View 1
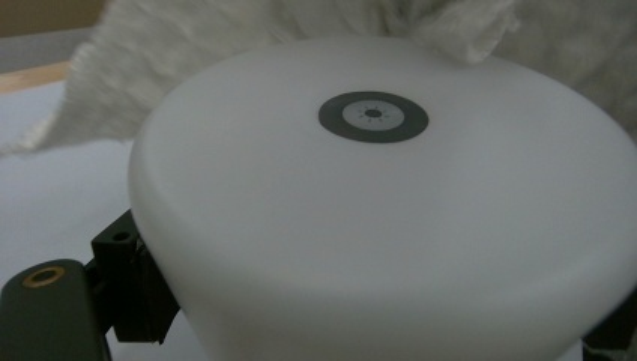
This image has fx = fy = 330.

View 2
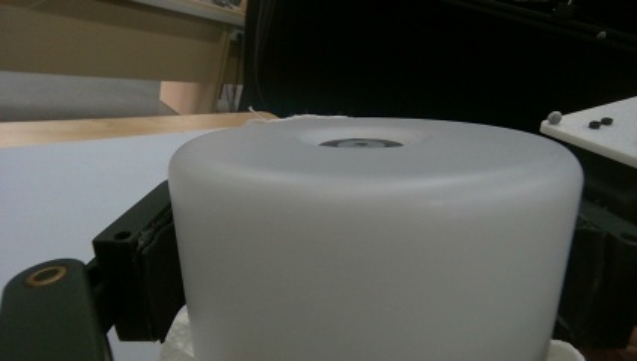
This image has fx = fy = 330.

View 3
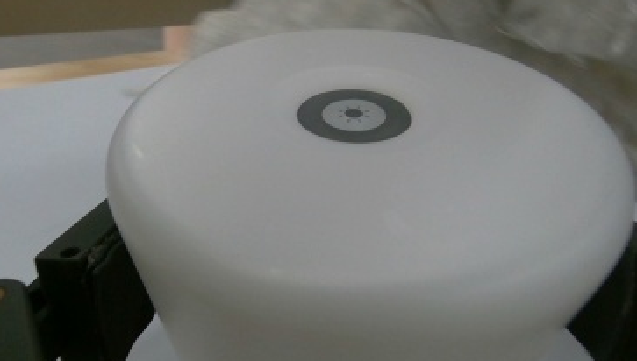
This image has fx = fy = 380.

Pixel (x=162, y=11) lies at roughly one hundred fifty-eight centimetres from the camera.
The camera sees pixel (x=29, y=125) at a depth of twenty-nine centimetres.
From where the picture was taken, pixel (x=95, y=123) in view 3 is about thirty-one centimetres away.
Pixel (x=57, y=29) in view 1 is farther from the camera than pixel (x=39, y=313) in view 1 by one hundred twenty-five centimetres.
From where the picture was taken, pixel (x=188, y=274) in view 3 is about six centimetres away.
